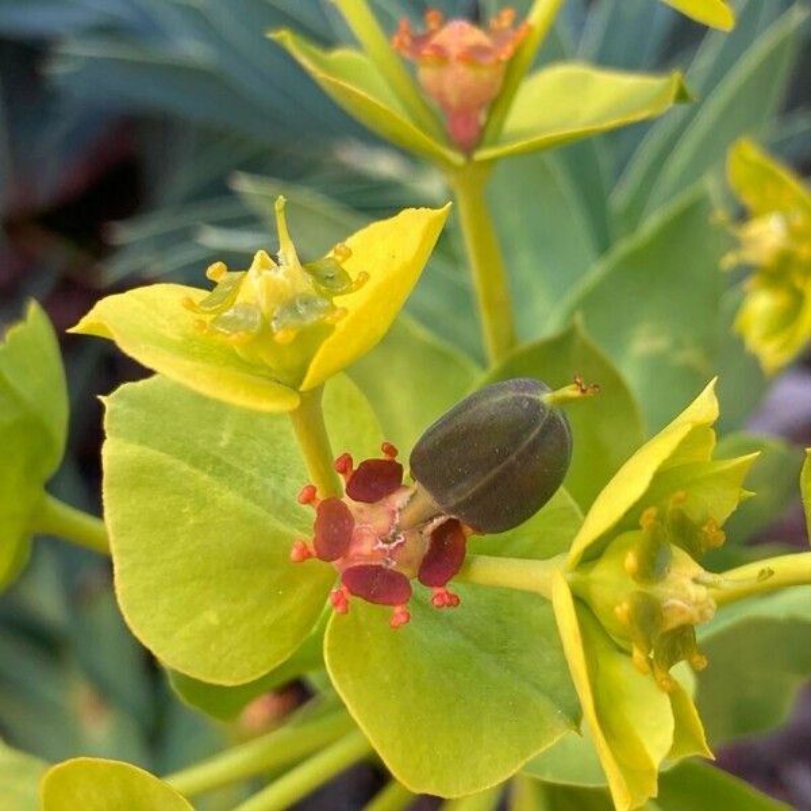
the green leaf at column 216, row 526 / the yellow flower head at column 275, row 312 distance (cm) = 1.1
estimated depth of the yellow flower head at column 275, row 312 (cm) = 7.6
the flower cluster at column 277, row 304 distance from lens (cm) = 7.6
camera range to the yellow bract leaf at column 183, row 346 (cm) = 7.7
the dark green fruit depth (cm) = 7.9
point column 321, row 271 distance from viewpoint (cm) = 7.7
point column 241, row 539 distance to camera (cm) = 8.3
